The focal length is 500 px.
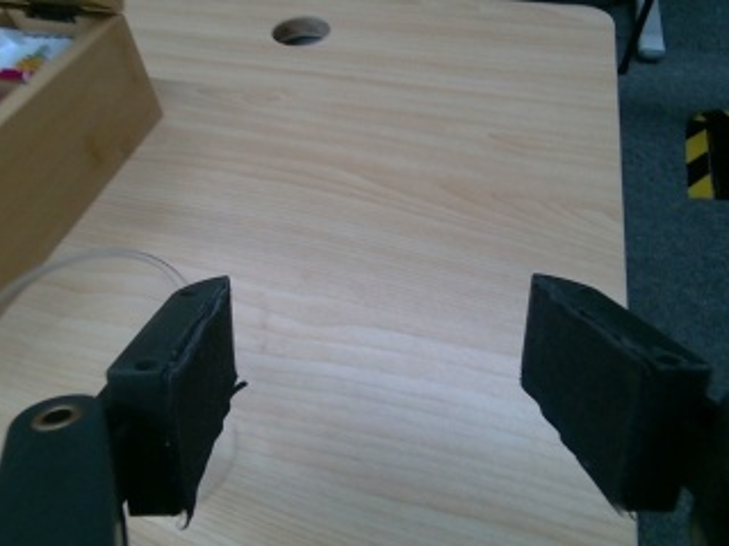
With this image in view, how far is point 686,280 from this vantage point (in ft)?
3.52

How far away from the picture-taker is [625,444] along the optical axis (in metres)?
0.07

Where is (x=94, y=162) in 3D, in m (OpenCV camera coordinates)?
(-0.165, -0.068, 0.293)

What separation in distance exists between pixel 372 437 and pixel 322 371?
0.04m

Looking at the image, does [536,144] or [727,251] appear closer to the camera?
[536,144]

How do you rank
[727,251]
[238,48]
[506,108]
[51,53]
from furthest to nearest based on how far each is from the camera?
[727,251] > [238,48] > [506,108] > [51,53]

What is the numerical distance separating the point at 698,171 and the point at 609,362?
4.685ft

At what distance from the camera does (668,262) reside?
3.616 feet

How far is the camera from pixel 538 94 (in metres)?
0.36

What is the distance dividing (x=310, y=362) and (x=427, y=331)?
5.8 centimetres

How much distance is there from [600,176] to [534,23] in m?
0.18

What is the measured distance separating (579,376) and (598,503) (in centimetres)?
14.7

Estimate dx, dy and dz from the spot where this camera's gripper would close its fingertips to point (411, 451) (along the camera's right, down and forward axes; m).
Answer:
(0.017, 0.069, 0.096)

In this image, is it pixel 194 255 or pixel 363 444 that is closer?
pixel 363 444

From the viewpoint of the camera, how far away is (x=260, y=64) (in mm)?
389

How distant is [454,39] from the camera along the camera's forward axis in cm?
40.5

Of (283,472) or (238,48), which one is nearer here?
(283,472)

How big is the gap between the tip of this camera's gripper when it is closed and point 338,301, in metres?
0.14

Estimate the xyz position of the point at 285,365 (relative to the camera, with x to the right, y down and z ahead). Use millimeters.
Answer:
(-37, 44, 233)

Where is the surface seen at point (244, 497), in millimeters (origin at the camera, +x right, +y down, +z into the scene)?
(-49, 91, 198)

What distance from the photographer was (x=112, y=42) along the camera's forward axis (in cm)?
28.8

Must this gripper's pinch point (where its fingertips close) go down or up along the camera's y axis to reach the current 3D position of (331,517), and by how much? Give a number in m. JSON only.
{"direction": "down", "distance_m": 0.090}

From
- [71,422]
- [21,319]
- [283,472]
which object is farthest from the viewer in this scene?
[21,319]

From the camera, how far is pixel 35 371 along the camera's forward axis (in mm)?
231

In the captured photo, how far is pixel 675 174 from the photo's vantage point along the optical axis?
1263mm

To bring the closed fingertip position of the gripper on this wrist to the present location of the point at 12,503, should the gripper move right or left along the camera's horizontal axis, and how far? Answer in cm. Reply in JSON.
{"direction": "left", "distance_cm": 3.9}
